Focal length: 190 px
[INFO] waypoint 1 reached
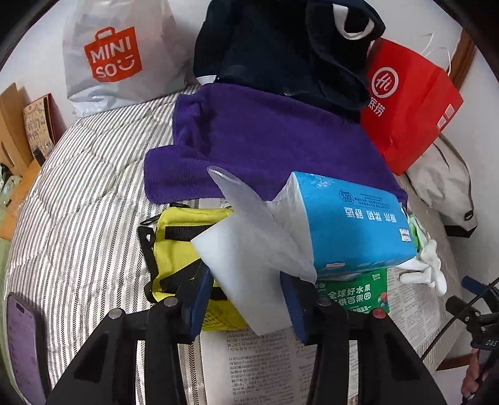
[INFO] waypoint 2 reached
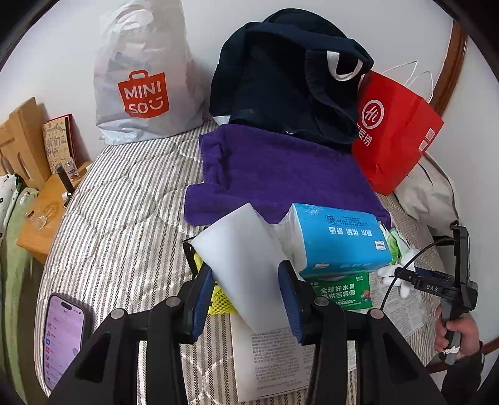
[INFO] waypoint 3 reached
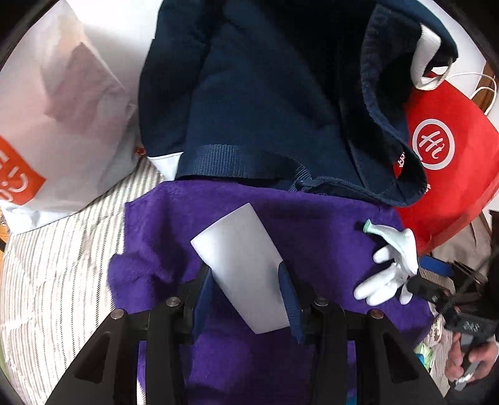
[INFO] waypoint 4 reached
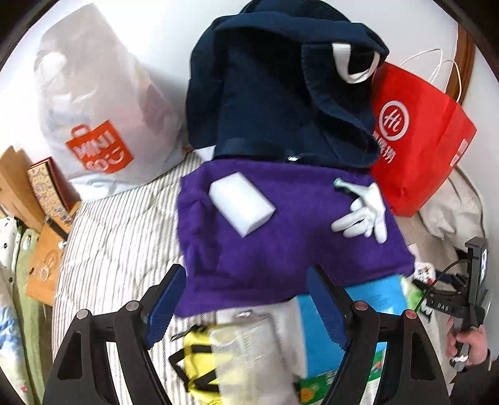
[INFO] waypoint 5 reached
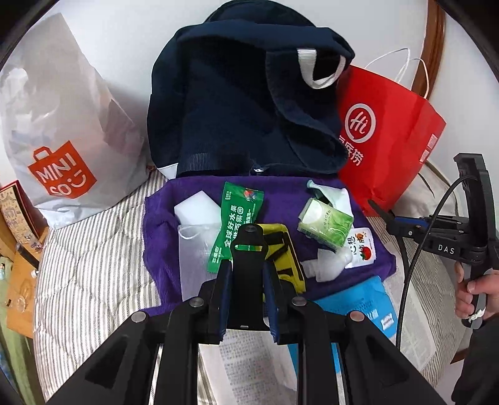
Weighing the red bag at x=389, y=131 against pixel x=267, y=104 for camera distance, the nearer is the red bag at x=389, y=131.
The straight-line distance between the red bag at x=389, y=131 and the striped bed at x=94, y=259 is 0.520 m.
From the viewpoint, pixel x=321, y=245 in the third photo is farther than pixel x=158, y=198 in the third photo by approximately 0.052 m.
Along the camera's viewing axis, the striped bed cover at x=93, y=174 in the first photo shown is 0.178 m out.
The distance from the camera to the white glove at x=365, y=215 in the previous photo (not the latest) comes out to 0.262 m.
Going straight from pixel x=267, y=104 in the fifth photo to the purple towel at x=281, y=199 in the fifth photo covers 0.183 m.
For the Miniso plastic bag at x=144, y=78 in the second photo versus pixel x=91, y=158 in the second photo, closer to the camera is the Miniso plastic bag at x=144, y=78 in the second photo.
